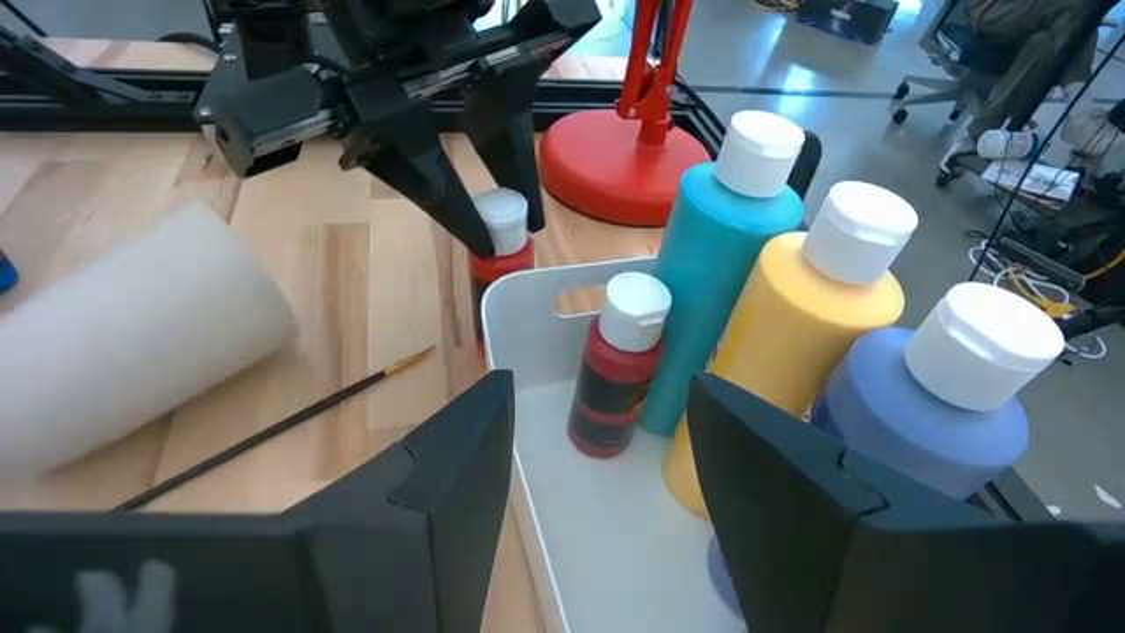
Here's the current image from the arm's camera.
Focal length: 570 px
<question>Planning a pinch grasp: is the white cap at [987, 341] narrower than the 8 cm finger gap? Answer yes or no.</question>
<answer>Yes.</answer>
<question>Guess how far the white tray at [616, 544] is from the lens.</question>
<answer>26.0 cm.</answer>
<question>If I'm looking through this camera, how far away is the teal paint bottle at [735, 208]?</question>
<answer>21.2 cm.</answer>
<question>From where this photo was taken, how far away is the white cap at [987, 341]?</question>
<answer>13.7 cm.</answer>
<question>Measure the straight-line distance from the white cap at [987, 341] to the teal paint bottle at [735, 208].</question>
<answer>9.6 cm.</answer>
